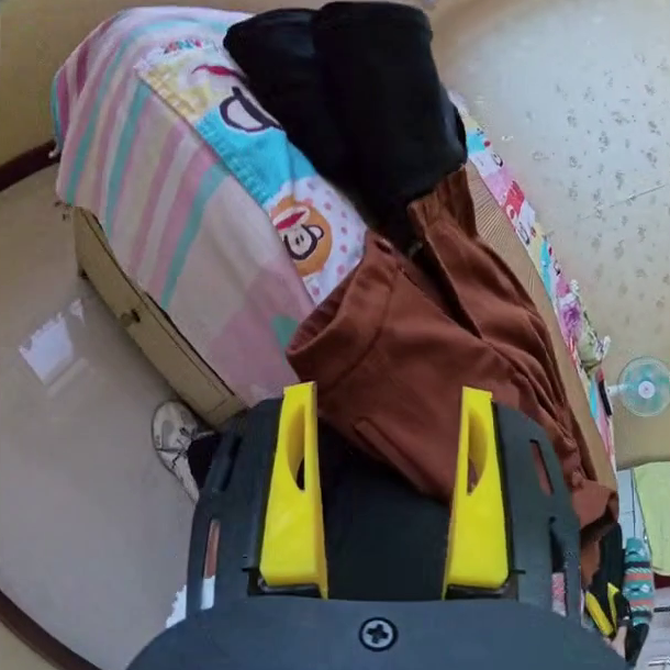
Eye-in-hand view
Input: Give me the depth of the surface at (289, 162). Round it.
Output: Somewhere near 32 cm.
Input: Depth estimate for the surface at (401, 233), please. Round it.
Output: Close to 39 cm.
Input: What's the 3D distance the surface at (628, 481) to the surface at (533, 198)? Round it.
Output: Estimated: 249 cm.
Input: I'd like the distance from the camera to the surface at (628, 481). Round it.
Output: The camera is 163 cm from the surface at (628, 481).
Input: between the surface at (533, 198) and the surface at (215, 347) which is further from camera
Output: The more distant is the surface at (533, 198).
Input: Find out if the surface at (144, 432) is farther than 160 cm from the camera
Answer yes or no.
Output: no
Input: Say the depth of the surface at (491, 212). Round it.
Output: Approximately 91 cm.
